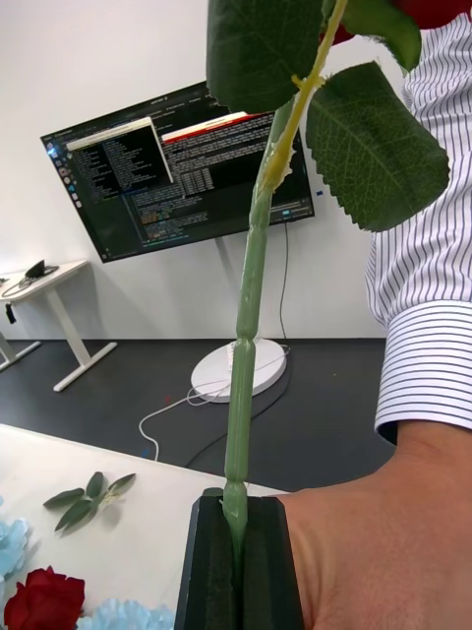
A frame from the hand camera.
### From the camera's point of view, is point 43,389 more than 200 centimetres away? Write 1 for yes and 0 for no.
1

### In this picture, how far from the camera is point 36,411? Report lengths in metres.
2.515 metres.

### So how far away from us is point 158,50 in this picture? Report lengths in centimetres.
175.5 centimetres.

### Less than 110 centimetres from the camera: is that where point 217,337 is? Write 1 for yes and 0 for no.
0

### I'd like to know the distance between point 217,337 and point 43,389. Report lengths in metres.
1.337 metres.

